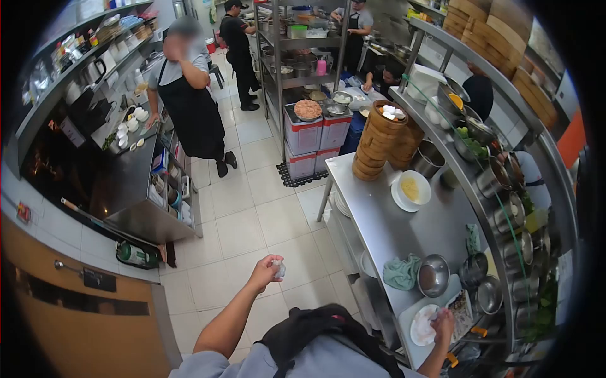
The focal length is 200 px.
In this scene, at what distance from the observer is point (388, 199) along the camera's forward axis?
86.2 centimetres

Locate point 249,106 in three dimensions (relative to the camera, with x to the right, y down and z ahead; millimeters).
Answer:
(-586, -1118, 2246)

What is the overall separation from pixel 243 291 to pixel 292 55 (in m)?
1.75

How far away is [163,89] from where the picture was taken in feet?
3.17

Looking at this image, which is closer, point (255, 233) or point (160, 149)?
point (160, 149)

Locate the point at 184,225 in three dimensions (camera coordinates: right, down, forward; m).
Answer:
(-0.923, 0.262, 1.400)

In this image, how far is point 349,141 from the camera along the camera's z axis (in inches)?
61.96

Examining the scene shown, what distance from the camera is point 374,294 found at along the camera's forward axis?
90.7 centimetres

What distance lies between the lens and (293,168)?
168.5 cm

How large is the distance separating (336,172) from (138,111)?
174.7 centimetres

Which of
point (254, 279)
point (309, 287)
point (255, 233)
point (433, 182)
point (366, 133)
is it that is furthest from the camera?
point (255, 233)

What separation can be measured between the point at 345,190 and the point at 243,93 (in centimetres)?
197.8

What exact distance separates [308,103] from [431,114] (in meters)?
0.84

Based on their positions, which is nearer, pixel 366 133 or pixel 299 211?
pixel 366 133

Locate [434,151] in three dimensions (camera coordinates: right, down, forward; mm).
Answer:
(764, -236, 859)

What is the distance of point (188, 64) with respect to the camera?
843 mm

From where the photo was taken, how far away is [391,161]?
95.1cm

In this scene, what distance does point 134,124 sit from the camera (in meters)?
1.09

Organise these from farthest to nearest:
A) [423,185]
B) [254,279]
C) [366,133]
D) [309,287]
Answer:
[309,287] → [423,185] → [366,133] → [254,279]

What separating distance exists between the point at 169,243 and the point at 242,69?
6.508 feet

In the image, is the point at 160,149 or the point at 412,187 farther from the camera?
the point at 160,149

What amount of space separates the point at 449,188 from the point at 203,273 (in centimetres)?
188.8

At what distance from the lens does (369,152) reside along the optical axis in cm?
74.8
